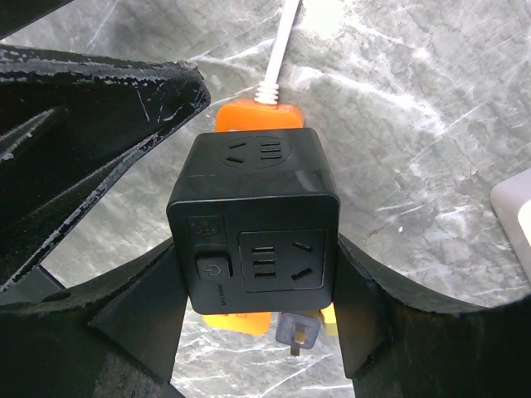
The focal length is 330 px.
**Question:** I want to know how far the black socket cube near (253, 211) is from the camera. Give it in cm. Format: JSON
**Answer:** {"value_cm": 11.0}

